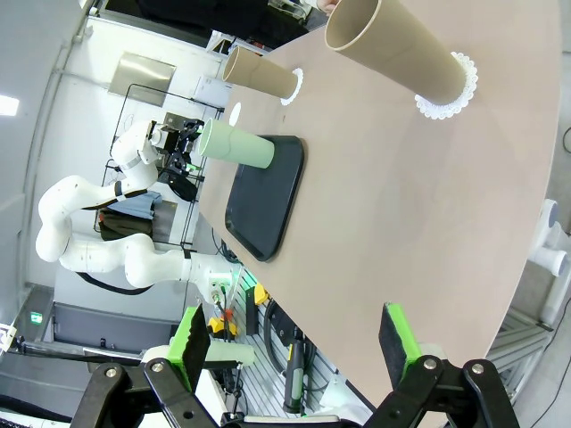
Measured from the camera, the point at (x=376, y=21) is 23.5 centimeters away.
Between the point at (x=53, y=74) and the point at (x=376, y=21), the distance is 424.3 centimeters.
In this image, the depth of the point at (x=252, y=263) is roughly 71.6 centimeters.
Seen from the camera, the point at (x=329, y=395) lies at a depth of 60.0 centimeters.
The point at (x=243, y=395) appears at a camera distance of 92.9 centimeters.
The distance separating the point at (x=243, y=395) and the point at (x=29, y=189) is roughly 395.4 centimeters.
